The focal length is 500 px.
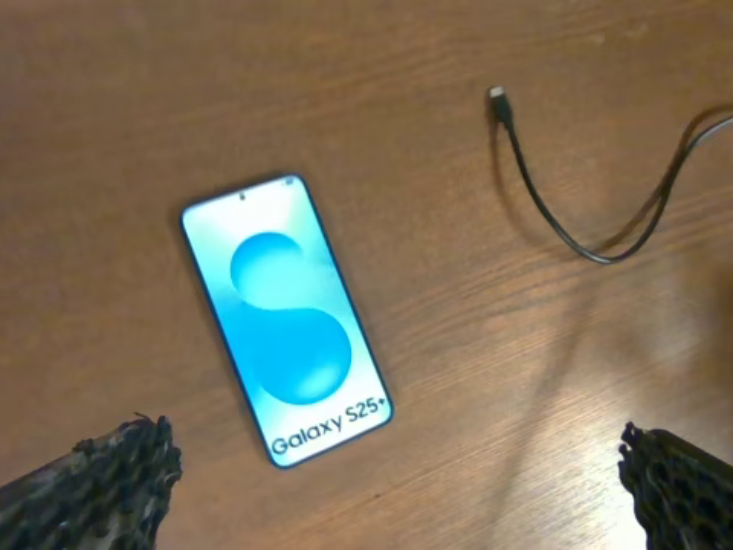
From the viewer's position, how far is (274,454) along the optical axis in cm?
28.1

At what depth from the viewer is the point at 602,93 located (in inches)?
13.99

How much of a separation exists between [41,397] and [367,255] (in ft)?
0.631

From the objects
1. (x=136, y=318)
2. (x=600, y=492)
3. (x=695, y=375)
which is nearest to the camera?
(x=136, y=318)

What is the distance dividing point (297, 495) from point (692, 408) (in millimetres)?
277

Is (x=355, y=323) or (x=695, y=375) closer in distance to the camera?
(x=355, y=323)

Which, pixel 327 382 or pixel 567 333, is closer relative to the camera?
pixel 327 382

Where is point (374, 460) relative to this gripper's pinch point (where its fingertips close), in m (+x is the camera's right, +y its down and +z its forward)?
(-0.002, 0.077, 0.201)

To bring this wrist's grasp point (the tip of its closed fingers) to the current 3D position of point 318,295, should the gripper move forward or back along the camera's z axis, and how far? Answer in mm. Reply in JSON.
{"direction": "forward", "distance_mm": 200}

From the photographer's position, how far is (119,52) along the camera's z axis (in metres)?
0.307

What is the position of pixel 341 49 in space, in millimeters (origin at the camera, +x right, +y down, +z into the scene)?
(-16, -149, 329)

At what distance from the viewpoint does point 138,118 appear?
0.996 ft

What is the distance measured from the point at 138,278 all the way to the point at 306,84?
156 millimetres

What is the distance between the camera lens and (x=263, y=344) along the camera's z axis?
28.8 centimetres

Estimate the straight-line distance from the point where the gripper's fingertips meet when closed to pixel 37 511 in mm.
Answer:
57

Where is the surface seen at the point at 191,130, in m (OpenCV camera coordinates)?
(-0.104, -0.087, 0.307)

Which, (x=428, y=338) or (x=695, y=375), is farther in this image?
(x=695, y=375)

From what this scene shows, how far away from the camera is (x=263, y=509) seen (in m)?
0.284

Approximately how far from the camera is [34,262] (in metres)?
0.285

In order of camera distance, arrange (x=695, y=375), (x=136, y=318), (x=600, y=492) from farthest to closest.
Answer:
(x=695, y=375) → (x=600, y=492) → (x=136, y=318)

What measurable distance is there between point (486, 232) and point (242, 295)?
0.525 feet

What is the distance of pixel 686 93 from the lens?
0.367 m

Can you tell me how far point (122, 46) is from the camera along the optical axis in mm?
308

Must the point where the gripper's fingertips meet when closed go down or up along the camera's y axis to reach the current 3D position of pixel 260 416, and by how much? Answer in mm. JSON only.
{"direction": "down", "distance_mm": 45}

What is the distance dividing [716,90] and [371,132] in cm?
28.8

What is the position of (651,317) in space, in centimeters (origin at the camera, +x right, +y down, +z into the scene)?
(20.4, 3.0, 33.7)

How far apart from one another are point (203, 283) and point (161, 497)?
0.203m
